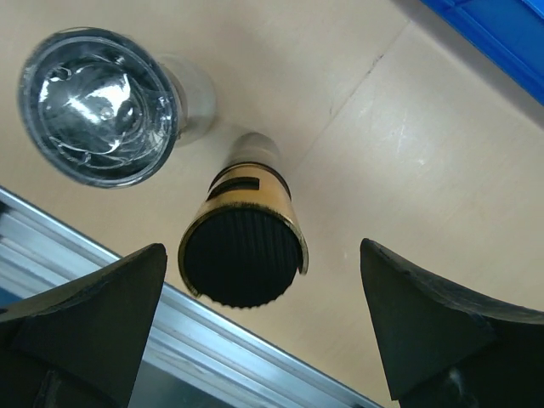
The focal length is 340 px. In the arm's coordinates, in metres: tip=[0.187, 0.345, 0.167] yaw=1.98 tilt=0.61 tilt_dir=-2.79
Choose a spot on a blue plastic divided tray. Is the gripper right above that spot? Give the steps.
Blue plastic divided tray: pixel (505, 29)
Going straight down, the gripper lands at: (261, 249)
Error right in the picture ~ 0.149 m
Error up in the picture ~ 0.105 m
Picture right, in the arm's axes = (cos(yaw), sin(yaw)) = (cos(1.98), sin(1.98)) = (-0.398, 0.917)
Picture up, in the arm's axes = (-sin(yaw), cos(yaw)) = (-0.917, -0.398)
Move = error right * picture right + error up * picture up = 0.149 * (-0.398, 0.917) + 0.105 * (-0.917, -0.398) = (-0.156, 0.095) m
Target = tip + move = (0.187, 0.345) + (-0.156, 0.095) = (0.031, 0.440) m
Distance to move = sqrt((-0.156)**2 + 0.095**2) = 0.183 m
Lined up (within 0.02 m)? 0.183 >= 0.02, so no
